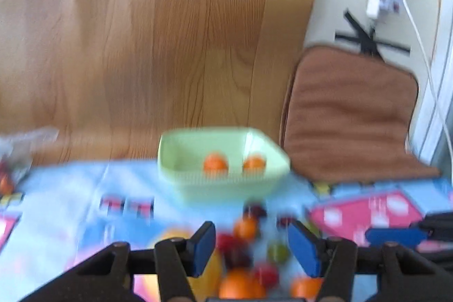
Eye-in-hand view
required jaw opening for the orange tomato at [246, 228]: 0.026 meters
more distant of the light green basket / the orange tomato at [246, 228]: the light green basket
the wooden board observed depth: 0.332 meters
